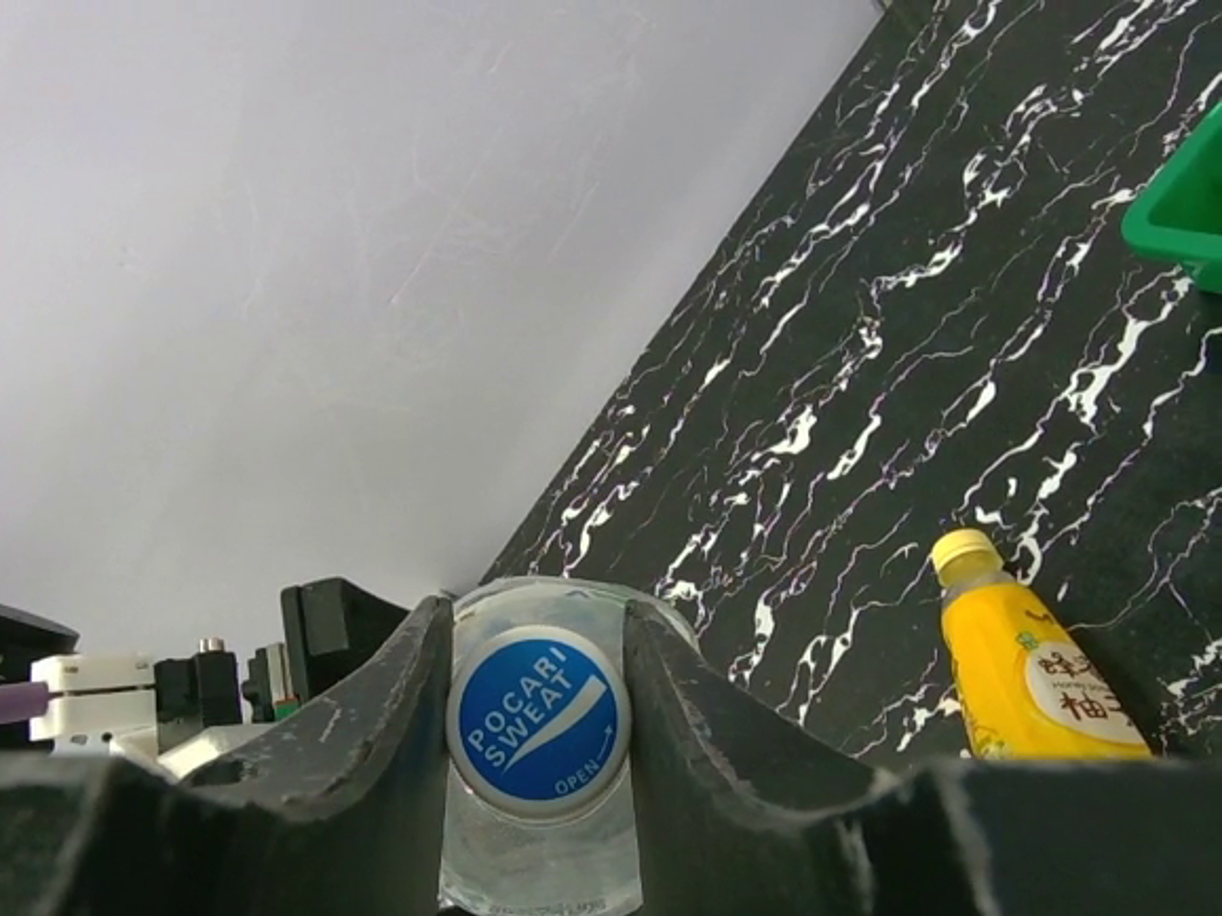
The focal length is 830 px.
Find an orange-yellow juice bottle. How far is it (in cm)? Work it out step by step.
Position in the image: (1028, 680)
Opposite edges: (963, 710), (1067, 631)
Size in the image = √((1067 − 963)² + (710 − 631)²) = 131 px
Physical size ≈ 5.9 cm
Distance = focal length × physical size / size in the image = 830 × 5.9 / 131 = 37.4 cm
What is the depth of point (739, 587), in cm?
57.6
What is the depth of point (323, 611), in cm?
22.7
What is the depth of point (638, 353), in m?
0.800
